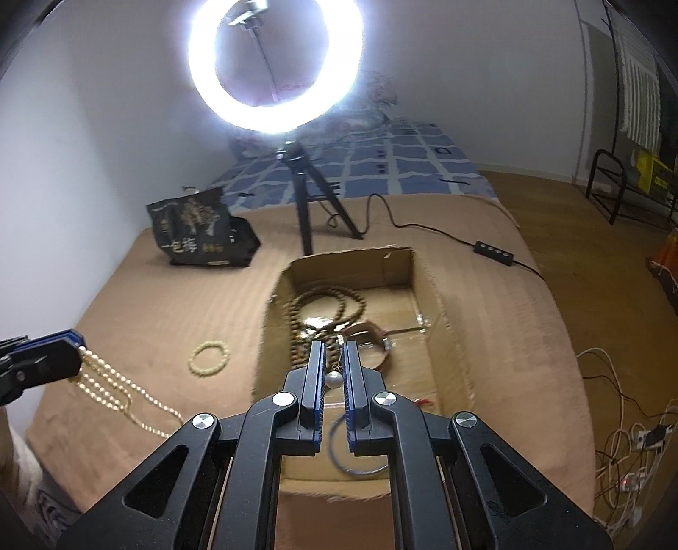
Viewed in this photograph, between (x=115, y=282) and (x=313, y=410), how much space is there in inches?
28.16

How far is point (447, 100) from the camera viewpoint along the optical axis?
1137mm

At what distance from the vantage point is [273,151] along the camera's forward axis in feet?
3.50

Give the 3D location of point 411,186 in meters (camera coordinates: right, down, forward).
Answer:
(0.193, -0.236, 0.599)

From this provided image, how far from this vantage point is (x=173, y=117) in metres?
0.69

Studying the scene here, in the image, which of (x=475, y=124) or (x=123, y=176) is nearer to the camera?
(x=123, y=176)

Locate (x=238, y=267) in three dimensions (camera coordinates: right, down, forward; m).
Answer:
(-0.172, -0.025, 0.450)

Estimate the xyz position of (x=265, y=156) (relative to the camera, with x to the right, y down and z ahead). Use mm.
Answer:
(-307, -566, 1060)

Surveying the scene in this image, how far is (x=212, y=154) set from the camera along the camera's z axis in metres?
0.96

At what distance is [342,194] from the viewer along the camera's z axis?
2.038 feet

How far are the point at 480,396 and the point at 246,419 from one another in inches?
9.67

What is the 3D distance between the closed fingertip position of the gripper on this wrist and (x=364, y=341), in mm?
168

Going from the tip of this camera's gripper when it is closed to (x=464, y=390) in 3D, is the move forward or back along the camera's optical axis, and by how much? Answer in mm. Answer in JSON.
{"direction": "forward", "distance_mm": 49}

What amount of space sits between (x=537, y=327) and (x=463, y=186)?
43.5 cm

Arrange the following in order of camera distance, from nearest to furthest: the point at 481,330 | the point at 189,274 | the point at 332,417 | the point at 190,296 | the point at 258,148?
the point at 332,417
the point at 481,330
the point at 190,296
the point at 189,274
the point at 258,148

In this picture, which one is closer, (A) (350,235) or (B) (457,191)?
(A) (350,235)

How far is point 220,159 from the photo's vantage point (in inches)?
40.05

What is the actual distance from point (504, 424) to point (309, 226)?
0.36m

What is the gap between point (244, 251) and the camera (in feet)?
1.44

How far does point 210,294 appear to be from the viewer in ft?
1.34

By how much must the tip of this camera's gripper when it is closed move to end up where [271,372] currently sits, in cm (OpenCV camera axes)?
(-6.1, 5.2, 11.0)

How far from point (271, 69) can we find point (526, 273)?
47.0cm

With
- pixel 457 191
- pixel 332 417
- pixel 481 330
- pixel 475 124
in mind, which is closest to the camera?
pixel 332 417

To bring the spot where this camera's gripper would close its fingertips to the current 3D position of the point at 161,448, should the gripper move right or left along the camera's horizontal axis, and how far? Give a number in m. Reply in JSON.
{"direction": "left", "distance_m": 0.049}

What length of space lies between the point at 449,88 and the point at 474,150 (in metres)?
0.43

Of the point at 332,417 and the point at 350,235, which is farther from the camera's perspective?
the point at 350,235

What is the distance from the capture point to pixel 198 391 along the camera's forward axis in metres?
0.28
